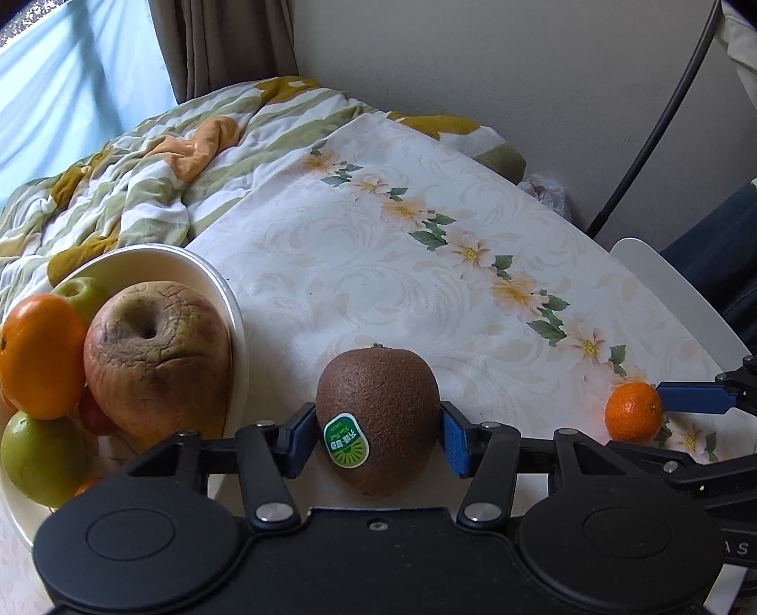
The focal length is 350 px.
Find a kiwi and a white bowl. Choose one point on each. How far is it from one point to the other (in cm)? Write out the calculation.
Kiwi: at (377, 398), depth ~ 12.5 cm
White bowl: at (117, 270), depth ~ 17.8 cm
Offset across the image ~ 17.9 cm
Depth offset = 17.8 - 12.5 = 5.3 cm
Total distance = sqrt(offset across the image**2 + depth offset**2) = sqrt(17.9**2 + 5.3**2) = 18.7 cm
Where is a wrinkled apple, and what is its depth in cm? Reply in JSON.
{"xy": [156, 347], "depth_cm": 11.2}
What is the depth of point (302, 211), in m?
0.239
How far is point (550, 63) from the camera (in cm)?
46.3
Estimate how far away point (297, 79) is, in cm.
81.9
